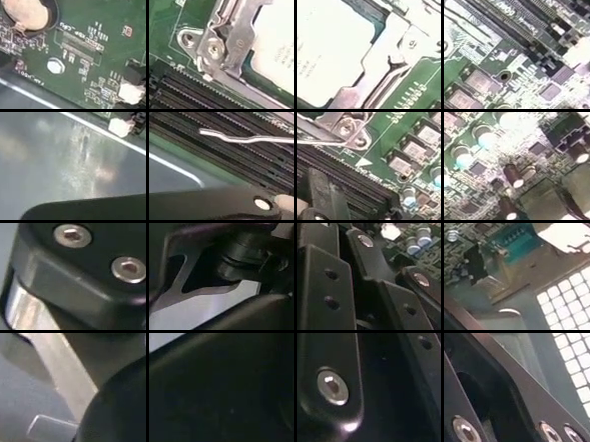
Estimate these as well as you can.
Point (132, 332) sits 0.070 metres from the camera.
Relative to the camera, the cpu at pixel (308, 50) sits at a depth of 0.166 metres.
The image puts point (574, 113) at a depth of 0.180 metres.
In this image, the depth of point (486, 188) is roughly 0.214 metres.
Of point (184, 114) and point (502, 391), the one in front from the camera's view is point (502, 391).
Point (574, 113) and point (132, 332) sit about 0.204 metres from each other.
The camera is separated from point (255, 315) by 0.080 metres.
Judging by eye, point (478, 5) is 0.154 metres from the camera.
